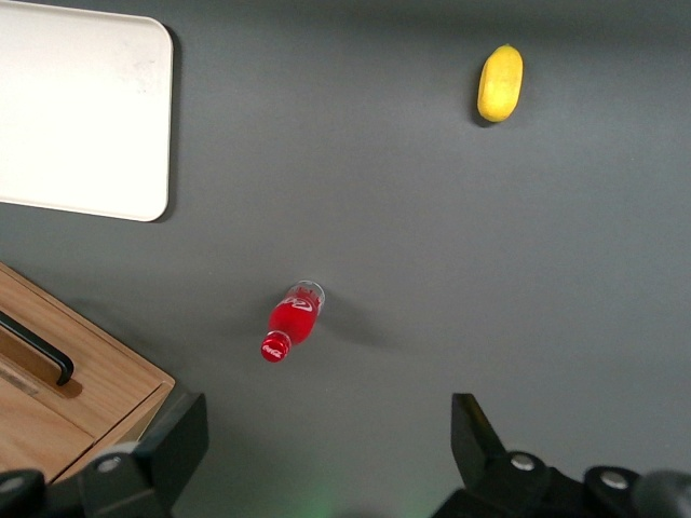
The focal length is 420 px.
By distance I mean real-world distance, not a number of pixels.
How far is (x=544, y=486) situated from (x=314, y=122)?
0.54 m

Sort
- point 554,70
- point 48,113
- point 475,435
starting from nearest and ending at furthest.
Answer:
point 475,435 → point 554,70 → point 48,113

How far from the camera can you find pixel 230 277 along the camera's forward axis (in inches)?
24.22

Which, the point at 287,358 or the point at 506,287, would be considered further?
the point at 287,358

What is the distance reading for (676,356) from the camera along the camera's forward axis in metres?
0.60

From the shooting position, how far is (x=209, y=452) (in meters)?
0.68

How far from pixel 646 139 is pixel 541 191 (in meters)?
0.15

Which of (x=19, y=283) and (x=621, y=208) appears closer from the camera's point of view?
(x=621, y=208)

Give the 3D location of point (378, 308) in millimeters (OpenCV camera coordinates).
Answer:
(41, 71, 610)

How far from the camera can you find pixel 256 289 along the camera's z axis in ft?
2.02

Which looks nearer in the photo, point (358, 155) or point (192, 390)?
point (358, 155)

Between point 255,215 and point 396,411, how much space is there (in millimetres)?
367

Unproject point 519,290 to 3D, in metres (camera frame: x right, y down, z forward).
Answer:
(0.242, 0.045, 0.593)

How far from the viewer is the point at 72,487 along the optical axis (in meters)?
0.10

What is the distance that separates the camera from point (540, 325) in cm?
60.1

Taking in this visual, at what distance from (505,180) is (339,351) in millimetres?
341

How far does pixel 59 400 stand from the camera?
497mm

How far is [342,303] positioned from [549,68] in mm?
419

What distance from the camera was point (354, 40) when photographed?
54.0cm

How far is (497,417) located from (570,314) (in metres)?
0.19

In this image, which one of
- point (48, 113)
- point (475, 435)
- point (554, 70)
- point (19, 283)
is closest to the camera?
point (475, 435)

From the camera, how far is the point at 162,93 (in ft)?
1.85

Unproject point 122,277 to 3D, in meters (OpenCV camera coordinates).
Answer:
(-0.345, 0.028, 0.625)
